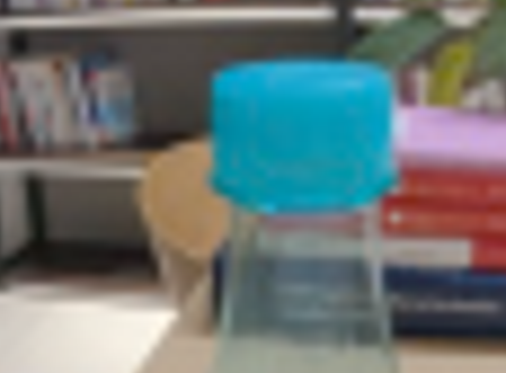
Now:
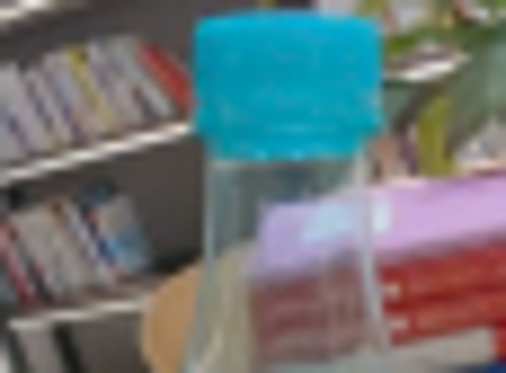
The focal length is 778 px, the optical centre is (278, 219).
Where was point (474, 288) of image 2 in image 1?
[465, 204]
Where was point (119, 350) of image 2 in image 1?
[86, 212]
